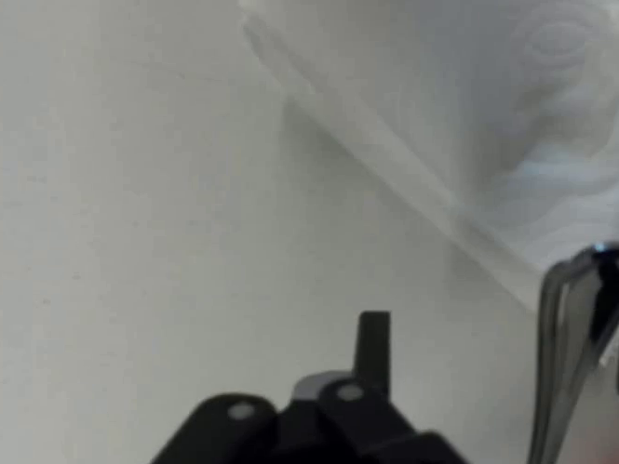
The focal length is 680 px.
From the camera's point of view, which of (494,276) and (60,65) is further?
(494,276)

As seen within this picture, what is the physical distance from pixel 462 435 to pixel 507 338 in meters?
0.039

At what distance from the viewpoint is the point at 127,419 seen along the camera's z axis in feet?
0.736

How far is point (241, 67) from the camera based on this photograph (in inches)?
8.52

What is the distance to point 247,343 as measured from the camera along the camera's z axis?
22.6 centimetres

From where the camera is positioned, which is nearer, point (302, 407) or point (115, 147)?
point (302, 407)

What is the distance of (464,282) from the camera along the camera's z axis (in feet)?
0.763

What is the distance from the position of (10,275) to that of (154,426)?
0.064 m

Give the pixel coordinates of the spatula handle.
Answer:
(571, 347)

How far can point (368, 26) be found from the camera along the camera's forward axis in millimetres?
191

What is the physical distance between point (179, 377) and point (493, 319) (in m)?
0.109

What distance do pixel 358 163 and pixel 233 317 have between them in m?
0.065

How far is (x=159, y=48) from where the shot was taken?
213 mm

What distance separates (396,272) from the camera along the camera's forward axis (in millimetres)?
230

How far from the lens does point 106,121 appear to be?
0.214m

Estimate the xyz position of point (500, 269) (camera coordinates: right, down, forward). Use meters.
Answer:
(0.066, 0.013, 0.232)

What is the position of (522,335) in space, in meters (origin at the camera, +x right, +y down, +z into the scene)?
(0.077, 0.037, 0.238)

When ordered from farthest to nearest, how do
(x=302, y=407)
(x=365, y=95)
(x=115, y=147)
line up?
(x=115, y=147), (x=365, y=95), (x=302, y=407)
